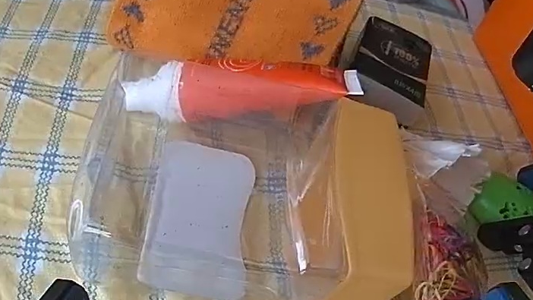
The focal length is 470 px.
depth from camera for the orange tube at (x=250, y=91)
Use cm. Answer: About 21.8 cm from the camera.
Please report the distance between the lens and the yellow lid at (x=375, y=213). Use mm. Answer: Somewhere near 171 mm.
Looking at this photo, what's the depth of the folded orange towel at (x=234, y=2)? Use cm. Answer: The depth is 24.2 cm.
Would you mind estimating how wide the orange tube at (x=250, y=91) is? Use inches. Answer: About 0.9 in, judging by the image.
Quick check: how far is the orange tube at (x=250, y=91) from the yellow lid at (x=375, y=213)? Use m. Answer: Close to 0.086 m.
